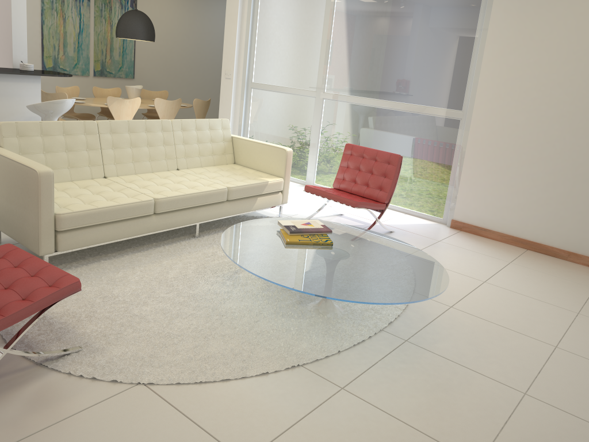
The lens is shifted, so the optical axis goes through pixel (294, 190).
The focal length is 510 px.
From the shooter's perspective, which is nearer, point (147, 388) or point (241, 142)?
point (147, 388)

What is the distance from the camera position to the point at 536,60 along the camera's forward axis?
4.91 meters

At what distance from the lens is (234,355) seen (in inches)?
108

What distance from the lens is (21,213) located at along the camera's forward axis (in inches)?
137

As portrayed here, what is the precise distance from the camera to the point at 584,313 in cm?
378

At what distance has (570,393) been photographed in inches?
108

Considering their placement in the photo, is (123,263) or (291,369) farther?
(123,263)

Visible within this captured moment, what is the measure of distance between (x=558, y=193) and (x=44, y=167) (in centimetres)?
449

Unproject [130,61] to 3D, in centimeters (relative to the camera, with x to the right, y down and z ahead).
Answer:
(-306, -241, 948)

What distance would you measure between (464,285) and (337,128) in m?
3.02

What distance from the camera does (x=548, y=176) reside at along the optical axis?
4973mm

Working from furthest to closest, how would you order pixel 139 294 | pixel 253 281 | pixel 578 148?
1. pixel 578 148
2. pixel 253 281
3. pixel 139 294

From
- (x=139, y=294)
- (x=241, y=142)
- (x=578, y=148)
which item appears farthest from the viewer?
(x=241, y=142)

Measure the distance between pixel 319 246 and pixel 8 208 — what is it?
7.25 feet

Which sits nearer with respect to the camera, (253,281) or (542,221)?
(253,281)

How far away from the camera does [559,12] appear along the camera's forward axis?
4.75 metres

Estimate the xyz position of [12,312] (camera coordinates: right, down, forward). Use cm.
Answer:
(-127, 55, 230)

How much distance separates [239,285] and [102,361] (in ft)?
3.96

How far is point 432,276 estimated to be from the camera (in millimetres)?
3086

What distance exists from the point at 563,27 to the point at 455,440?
4.02 m

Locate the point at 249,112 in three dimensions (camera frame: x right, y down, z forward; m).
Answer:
(-0.66, -1.15, 7.47)

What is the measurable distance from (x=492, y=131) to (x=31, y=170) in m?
4.25

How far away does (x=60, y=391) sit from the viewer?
91.8 inches
